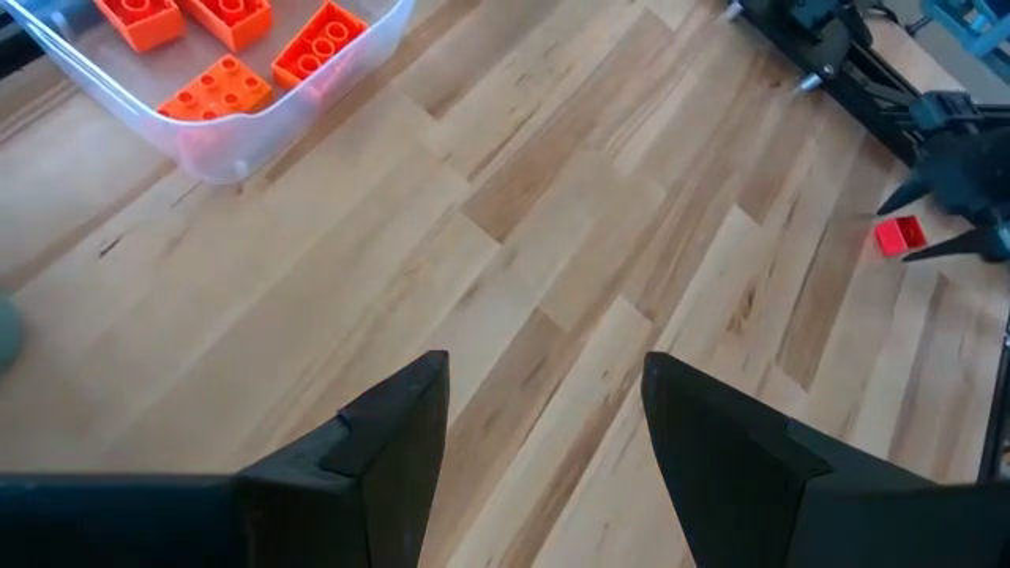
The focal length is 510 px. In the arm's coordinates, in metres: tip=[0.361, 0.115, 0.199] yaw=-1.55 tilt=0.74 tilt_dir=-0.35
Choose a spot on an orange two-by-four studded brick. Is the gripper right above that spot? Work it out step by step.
Orange two-by-four studded brick: at (335, 26)
Spot straight below the gripper: (413, 432)
Gap right in the image ≈ -0.072 m
Gap up in the image ≈ 0.249 m
Image right, in the arm's axes = (cos(yaw), sin(yaw)) = (cos(-1.55), sin(-1.55)) = (0.021, -1.000)
Image up, in the arm's axes = (-sin(yaw), cos(yaw)) = (1.000, 0.021)
Move = gap right × image right + gap up × image up = -0.072 × (0.021, -1.000) + 0.249 × (1.000, 0.021) = (0.247, 0.077) m
Goal = tip + move = (0.361, 0.115) + (0.247, 0.077) = (0.608, 0.192) m
Distance to move = √(0.247² + 0.077²) = 0.259 m
Lined up (within 0.02 m)? 0.259 ≥ 0.02, so no
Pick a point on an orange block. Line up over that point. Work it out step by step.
Orange block: at (229, 92)
Spot straight below the gripper: (413, 432)
Gap right in the image ≈ -0.124 m
Gap up in the image ≈ 0.187 m
Image right, in the arm's axes = (cos(yaw), sin(yaw)) = (cos(-1.55), sin(-1.55)) = (0.021, -1.000)
Image up, in the arm's axes = (-sin(yaw), cos(yaw)) = (1.000, 0.021)
Move = gap right × image right + gap up × image up = -0.124 × (0.021, -1.000) + 0.187 × (1.000, 0.021) = (0.184, 0.128) m
Goal = tip + move = (0.361, 0.115) + (0.184, 0.128) = (0.545, 0.243) m
Distance to move = √(0.184² + 0.128²) = 0.224 m
Lined up to begin with (within 0.02 m)? 0.224 ≥ 0.02, so no
